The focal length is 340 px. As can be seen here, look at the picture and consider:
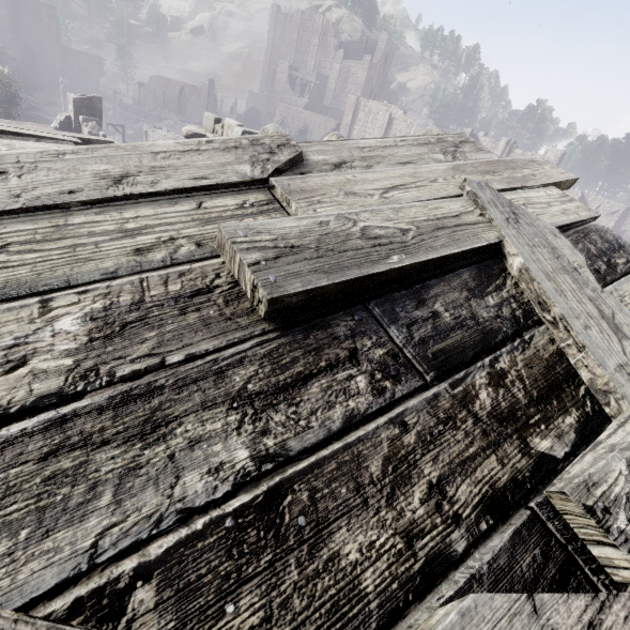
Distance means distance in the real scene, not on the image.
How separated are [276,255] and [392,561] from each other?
1.37 m

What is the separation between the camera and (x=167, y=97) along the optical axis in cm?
5334

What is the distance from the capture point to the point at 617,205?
137 feet

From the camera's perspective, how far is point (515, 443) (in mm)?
1586

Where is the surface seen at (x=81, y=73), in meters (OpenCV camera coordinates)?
(-39.39, -40.70, 57.54)

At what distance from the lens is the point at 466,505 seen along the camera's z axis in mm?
1350

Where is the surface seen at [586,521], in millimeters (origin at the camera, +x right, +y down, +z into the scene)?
(1009, 769, 1286)

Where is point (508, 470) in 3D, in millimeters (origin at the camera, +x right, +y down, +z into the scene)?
(835, 672, 1491)

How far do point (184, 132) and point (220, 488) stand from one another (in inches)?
349

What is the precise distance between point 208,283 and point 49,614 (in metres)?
1.33

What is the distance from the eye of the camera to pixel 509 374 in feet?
6.08

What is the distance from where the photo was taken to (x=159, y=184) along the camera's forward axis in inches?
84.5

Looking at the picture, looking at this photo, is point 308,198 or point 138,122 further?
point 138,122

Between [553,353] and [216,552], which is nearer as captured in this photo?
[216,552]

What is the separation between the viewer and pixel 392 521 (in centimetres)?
125

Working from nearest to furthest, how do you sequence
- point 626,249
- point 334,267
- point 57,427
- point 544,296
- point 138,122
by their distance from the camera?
point 57,427 < point 334,267 < point 544,296 < point 626,249 < point 138,122

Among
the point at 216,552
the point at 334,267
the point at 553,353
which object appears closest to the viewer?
the point at 216,552

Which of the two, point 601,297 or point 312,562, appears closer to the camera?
point 312,562

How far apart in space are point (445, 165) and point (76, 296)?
3.36 metres

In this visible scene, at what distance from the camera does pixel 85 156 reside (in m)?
2.14

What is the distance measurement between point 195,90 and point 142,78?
41.3 meters

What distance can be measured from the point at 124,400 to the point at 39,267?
85 cm

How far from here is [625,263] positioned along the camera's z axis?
299 cm
